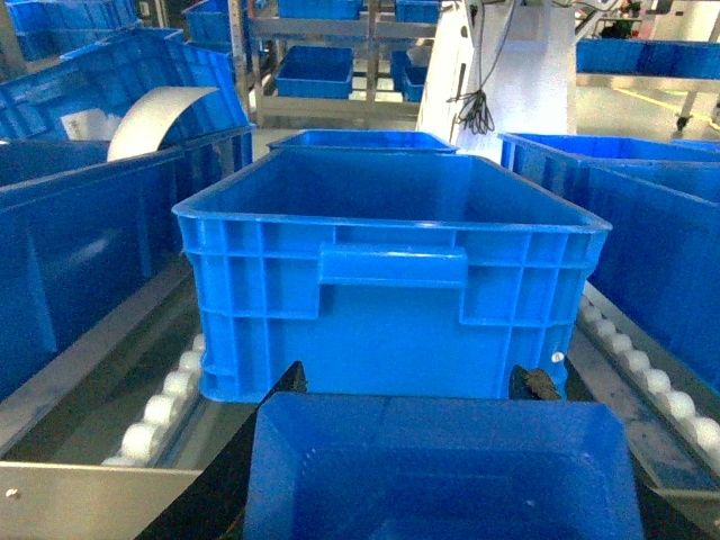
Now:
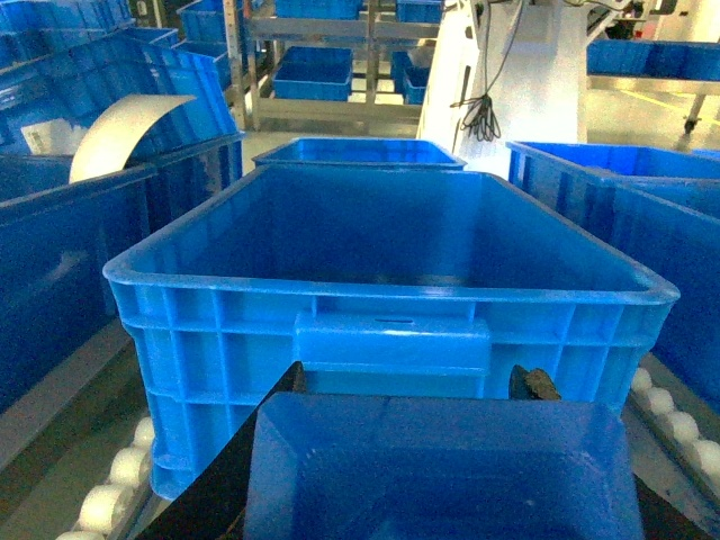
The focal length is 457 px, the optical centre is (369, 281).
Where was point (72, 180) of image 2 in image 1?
[110, 161]
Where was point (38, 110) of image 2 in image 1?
[76, 101]
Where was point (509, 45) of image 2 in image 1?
[501, 43]
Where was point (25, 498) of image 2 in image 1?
[98, 405]
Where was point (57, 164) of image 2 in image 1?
[96, 148]
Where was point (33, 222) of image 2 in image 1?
[92, 189]
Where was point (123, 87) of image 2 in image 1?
[152, 79]
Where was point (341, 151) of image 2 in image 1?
[344, 142]
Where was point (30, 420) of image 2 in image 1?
[97, 347]
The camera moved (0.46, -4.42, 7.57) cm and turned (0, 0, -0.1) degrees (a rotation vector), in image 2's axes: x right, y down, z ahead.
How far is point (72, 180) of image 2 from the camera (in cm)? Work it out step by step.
Same point in image 1: (110, 161)
Lens distortion: small
Corrected for the turn = (110, 161) rotated by (0, 0, 0.1) degrees = (110, 161)
Parallax in x = 110 - 72 = 38 px
Pixels from centre = 110 - 369 = -259 px
Depth = (focal length × move right - pixels from centre × move ahead) / parallax = (457 × 0.46 - (-259) × 7.57) / 38 = (210.22 - (-1960.63)) / 38 = 2170.85 / 38 = 57.1 cm
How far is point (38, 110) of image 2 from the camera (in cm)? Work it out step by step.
Same point in image 1: (76, 101)
Lens distortion: small
Corrected for the turn = (76, 101) rotated by (0, 0, 0.1) degrees = (76, 100)
Parallax in x = 76 - 38 = 38 px
Pixels from centre = 76 - 369 = -293 px
Depth = (focal length × move right - pixels from centre × move ahead) / parallax = (457 × 0.46 - (-293) × 7.57) / 38 = (210.22 - (-2218.01)) / 38 = 2428.23 / 38 = 63.9 cm
